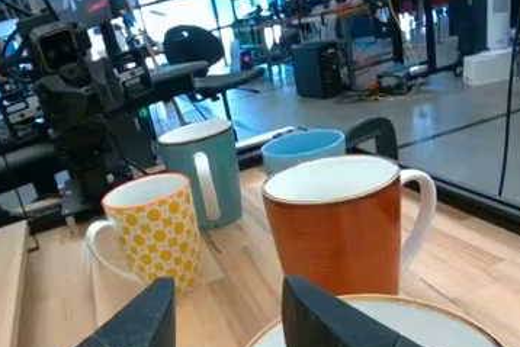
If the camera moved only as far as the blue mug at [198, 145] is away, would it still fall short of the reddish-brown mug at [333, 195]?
no

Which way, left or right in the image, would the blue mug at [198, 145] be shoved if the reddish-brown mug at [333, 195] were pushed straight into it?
left

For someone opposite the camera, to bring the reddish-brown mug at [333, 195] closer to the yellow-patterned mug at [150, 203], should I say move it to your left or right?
right

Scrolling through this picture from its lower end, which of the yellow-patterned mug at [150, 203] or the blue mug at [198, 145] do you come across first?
the yellow-patterned mug

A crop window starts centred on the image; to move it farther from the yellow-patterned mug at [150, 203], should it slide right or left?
right

